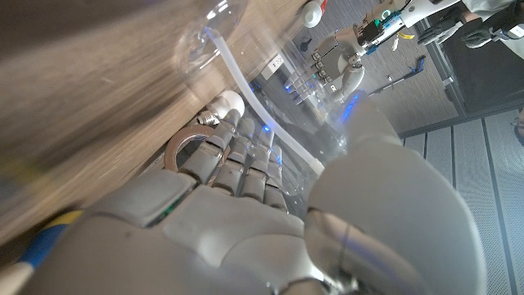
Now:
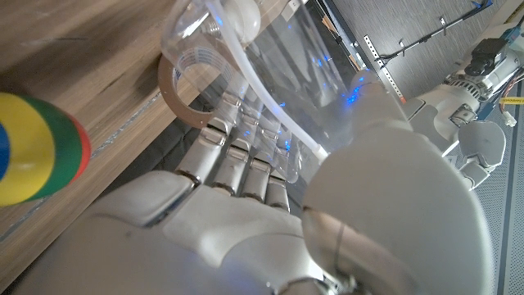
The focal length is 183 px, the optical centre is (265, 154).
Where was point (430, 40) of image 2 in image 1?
[382, 92]
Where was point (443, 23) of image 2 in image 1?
[390, 80]
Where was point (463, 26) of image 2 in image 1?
[406, 84]
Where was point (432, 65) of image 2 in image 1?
[386, 111]
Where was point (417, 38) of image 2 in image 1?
[372, 90]
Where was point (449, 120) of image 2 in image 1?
hidden
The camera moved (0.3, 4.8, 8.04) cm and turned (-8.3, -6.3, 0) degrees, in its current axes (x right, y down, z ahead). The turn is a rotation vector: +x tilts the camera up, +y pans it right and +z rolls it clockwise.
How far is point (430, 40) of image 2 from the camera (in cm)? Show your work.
Match in image 1: (382, 92)
Lens distortion: small, but non-square pixels can throw off triangulation
Depth by eye ≈ 161.3 cm
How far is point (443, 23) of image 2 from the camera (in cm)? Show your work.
Match in image 1: (390, 80)
Lens distortion: small, but non-square pixels can throw off triangulation
Depth by eye ≈ 149.1 cm
